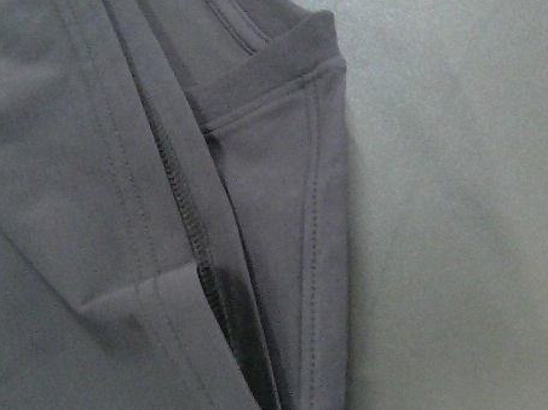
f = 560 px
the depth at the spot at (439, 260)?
It's about 8.2 in away.
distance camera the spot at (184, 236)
I'd estimate 8.4 in.
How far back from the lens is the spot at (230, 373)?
Around 7.7 in.
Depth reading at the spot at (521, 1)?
Looks like 8.5 in.
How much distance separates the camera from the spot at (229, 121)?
The spot at (229, 121) sits about 8.8 in away.
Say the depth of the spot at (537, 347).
The depth is 7.8 in.
